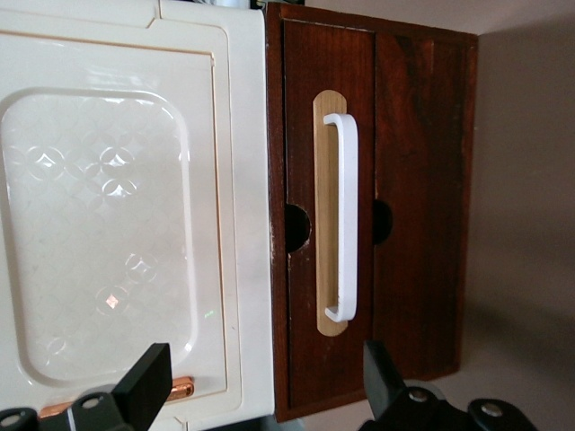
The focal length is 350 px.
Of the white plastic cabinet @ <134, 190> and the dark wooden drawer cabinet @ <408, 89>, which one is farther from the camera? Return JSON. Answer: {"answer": "dark wooden drawer cabinet"}
